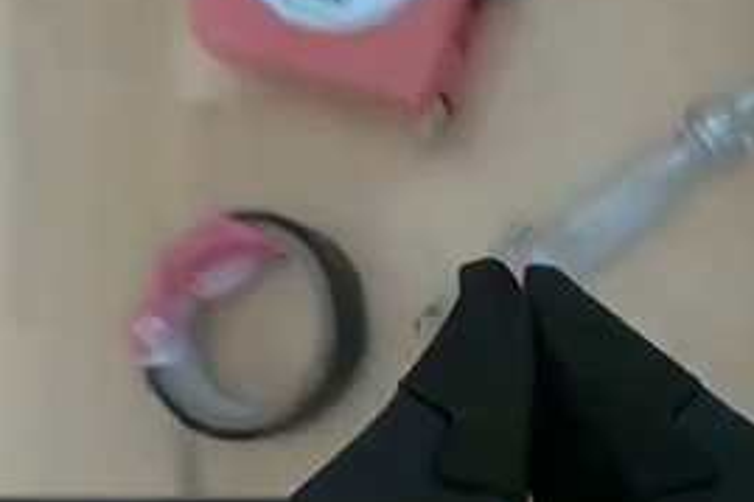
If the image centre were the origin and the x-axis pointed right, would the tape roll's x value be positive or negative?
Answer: negative
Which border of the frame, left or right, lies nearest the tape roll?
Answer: left
